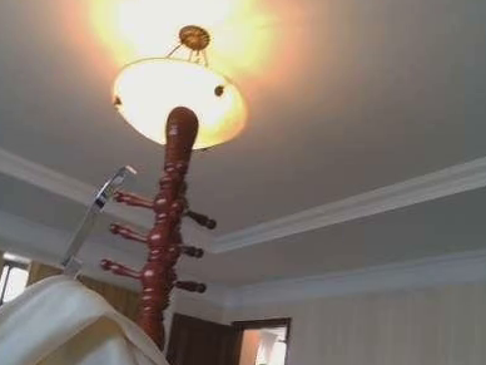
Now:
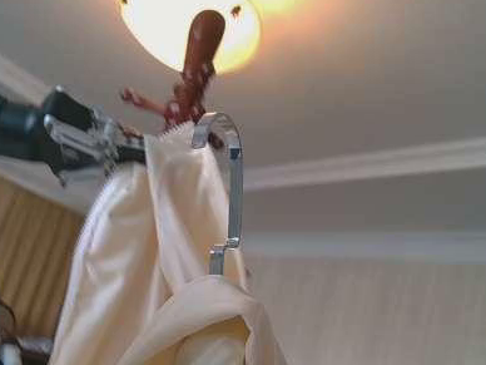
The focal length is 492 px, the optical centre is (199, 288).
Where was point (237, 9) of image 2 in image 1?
[220, 88]
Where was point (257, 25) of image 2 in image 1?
[241, 99]
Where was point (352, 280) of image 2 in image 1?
[395, 311]
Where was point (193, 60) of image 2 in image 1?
[173, 155]
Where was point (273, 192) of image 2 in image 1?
[298, 238]
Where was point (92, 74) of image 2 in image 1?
[108, 161]
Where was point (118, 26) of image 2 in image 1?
[123, 117]
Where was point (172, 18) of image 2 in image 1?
[163, 107]
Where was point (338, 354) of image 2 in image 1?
out of view
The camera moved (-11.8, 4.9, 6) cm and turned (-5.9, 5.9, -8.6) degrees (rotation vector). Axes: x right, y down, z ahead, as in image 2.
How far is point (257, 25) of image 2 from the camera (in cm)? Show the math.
In image 1: (241, 99)
Lens distortion: small
With the camera's turn undone = (241, 99) rotated by (5.9, -5.9, 8.6) degrees = (224, 45)
Shift in x = 224 − 257 = -33 px
Pixels from centre = 224 − 199 = 25 px
Depth = (focal length × move right − pixels from centre × move ahead) ÷ shift = (492 × (-11.8) − 25 × 6) ÷ (-33) = (-5805.6 − 150) ÷ (-33) = -5955.6 ÷ (-33) = 180.5 cm
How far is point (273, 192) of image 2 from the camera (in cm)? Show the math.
In image 1: (298, 238)
Lens distortion: small
With the camera's turn undone = (298, 238) rotated by (5.9, -5.9, 8.6) degrees = (257, 199)
Shift in x = 257 − 273 = -16 px
Pixels from centre = 257 − 199 = 58 px
Depth = (focal length × move right − pixels from centre × move ahead) ÷ shift = (492 × (-11.8) − 58 × 6) ÷ (-16) = (-5805.6 − 348) ÷ (-16) = -6153.6 ÷ (-16) = 384.6 cm
